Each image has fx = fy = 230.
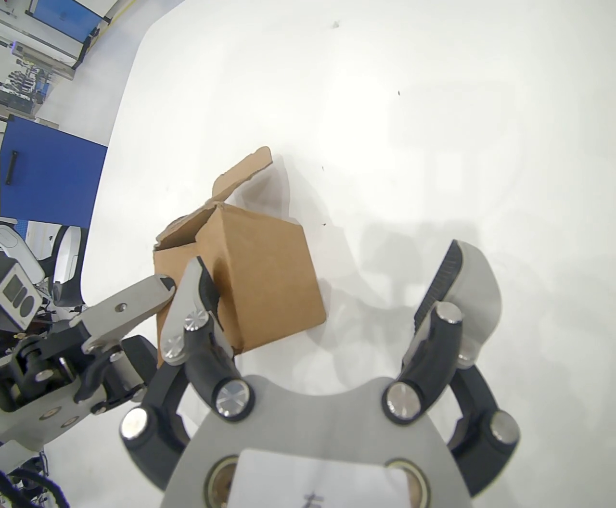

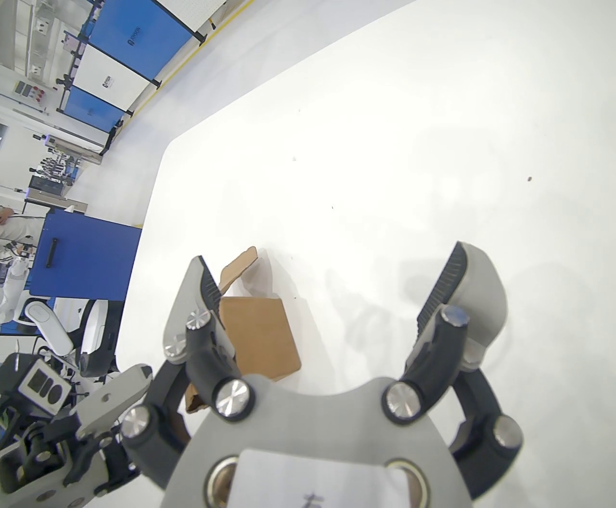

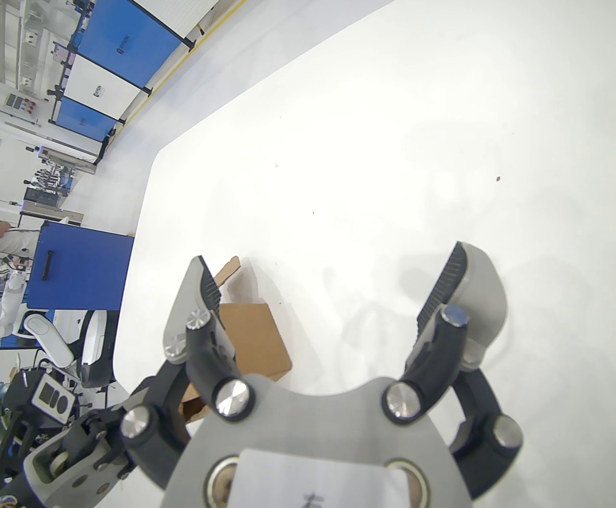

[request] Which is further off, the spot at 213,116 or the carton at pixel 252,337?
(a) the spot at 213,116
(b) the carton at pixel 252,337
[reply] (a) the spot at 213,116
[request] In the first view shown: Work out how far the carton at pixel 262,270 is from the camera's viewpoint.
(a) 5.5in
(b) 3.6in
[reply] (a) 5.5in
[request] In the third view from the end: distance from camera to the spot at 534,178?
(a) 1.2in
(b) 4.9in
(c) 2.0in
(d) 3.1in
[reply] (b) 4.9in
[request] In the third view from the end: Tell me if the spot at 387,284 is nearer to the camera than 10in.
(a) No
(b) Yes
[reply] (b) Yes
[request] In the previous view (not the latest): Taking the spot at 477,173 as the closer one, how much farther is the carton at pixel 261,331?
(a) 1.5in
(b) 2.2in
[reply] (a) 1.5in
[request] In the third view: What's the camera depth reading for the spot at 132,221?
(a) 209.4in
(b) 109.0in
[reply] (b) 109.0in
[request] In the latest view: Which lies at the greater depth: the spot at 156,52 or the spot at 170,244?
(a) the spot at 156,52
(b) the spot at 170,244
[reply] (a) the spot at 156,52
